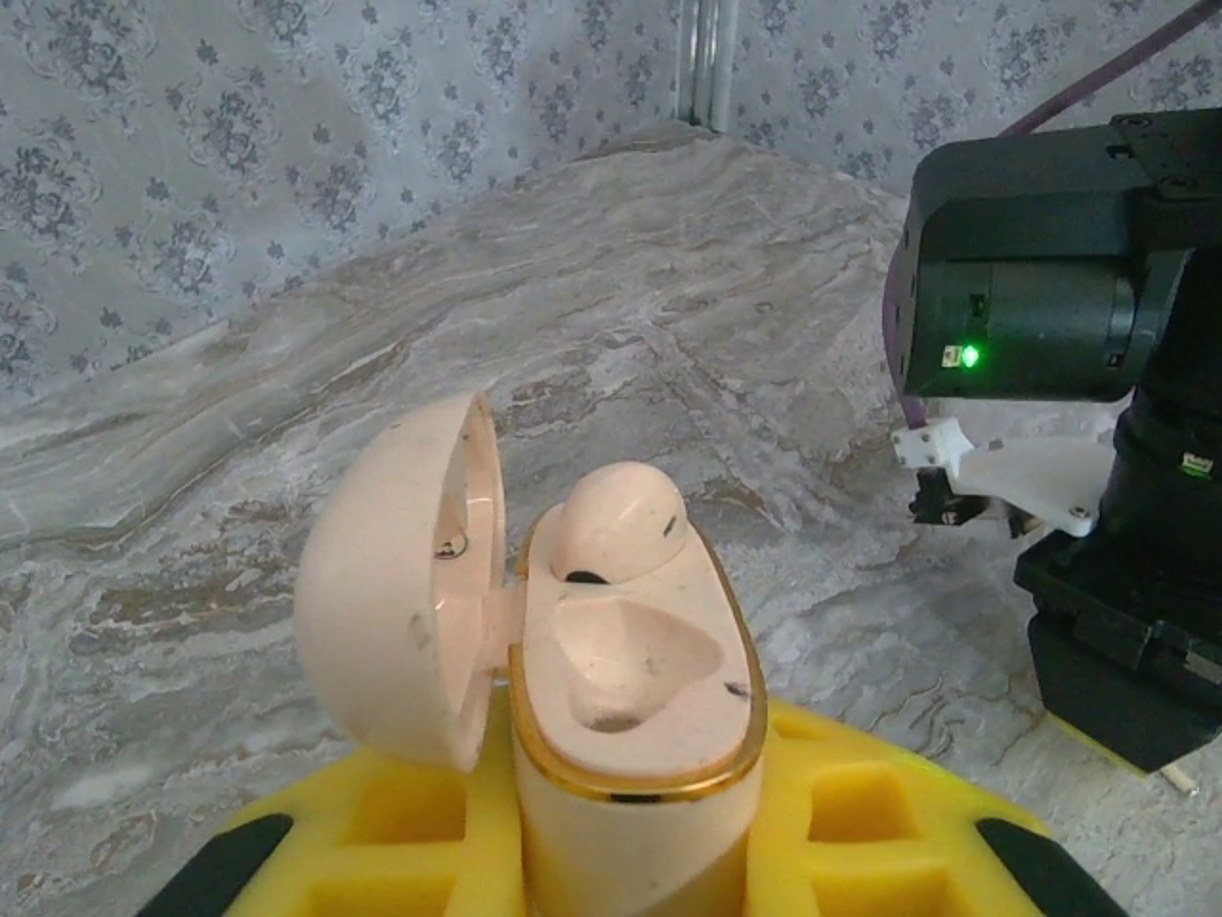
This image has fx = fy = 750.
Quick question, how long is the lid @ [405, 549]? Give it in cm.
3.0 centimeters
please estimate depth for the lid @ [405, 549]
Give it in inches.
2.2 inches
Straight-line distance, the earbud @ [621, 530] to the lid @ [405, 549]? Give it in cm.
2.1 centimeters
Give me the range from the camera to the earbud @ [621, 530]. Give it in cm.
7.0 centimeters
